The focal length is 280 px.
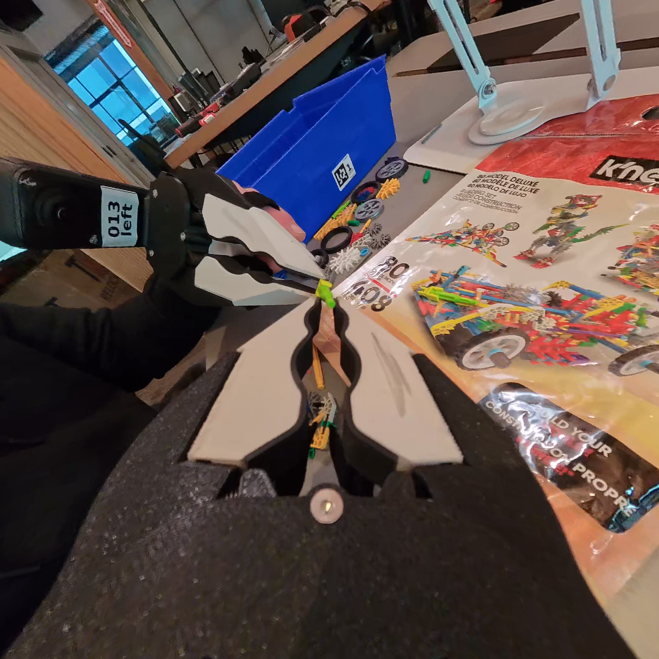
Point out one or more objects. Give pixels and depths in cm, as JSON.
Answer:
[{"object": "glossy printed plastic bag", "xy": [534, 248], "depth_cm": 20.9}]

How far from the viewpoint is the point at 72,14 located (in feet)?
12.180

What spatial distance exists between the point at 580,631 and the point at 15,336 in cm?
45.9

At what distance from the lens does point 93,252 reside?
0.726 meters

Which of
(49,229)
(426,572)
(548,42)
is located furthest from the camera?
(548,42)

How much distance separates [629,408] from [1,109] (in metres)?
0.998

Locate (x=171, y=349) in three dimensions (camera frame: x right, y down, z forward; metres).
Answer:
(-0.228, 0.029, 0.400)

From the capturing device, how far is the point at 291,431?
0.069 m

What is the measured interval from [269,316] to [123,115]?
665.3 cm

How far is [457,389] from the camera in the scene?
0.270ft

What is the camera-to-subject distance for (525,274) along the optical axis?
0.200 metres

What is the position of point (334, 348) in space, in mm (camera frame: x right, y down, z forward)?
(4, 16, 232)

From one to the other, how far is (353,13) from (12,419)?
1027 millimetres

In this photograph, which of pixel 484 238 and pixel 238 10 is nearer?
pixel 484 238

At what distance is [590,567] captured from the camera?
4.11 inches

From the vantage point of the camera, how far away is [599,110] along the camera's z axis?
0.829 ft

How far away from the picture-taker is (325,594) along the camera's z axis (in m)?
0.041

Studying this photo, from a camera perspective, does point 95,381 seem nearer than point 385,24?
Yes
